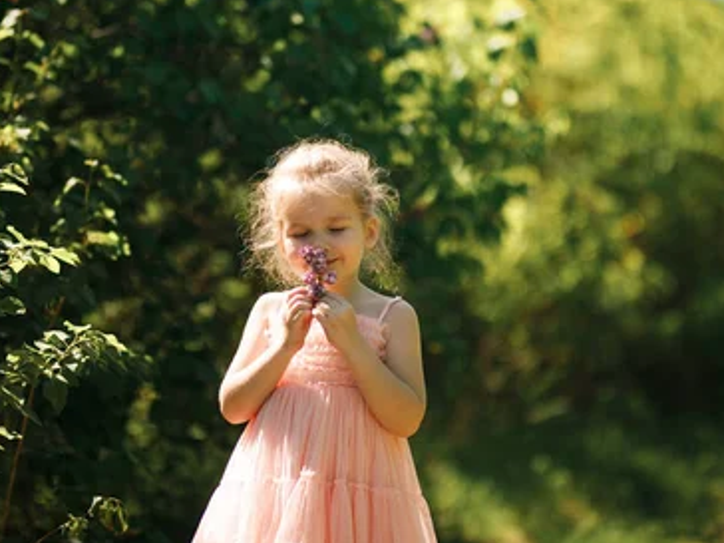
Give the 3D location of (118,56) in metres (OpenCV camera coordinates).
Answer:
(-0.86, -0.76, 4.94)

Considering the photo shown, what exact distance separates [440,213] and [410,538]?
2886mm

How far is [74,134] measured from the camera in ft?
15.2

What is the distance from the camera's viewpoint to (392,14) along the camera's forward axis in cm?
575

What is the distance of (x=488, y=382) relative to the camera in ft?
33.5

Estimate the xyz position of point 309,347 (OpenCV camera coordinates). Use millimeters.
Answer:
(-127, 182, 3363)

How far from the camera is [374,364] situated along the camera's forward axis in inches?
128

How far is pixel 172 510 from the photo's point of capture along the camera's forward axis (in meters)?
5.29

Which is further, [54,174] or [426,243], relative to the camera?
[426,243]

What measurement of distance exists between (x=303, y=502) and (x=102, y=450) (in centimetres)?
153

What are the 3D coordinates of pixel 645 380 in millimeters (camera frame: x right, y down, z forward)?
(2338, 902, 11606)

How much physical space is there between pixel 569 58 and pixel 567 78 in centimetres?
30

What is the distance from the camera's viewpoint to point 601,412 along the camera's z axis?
10987 millimetres

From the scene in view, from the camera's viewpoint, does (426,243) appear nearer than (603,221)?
Yes

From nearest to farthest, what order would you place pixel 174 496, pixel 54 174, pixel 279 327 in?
pixel 279 327 → pixel 54 174 → pixel 174 496

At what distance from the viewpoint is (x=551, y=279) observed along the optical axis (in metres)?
10.2

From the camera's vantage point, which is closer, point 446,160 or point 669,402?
point 446,160

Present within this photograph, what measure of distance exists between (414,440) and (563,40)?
154 inches

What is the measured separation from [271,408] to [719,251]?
28.8 ft

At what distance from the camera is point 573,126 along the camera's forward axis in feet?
35.0

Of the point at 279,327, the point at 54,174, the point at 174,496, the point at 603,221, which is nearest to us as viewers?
the point at 279,327

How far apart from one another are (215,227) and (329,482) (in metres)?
2.65

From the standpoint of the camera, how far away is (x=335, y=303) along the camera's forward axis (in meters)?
3.22
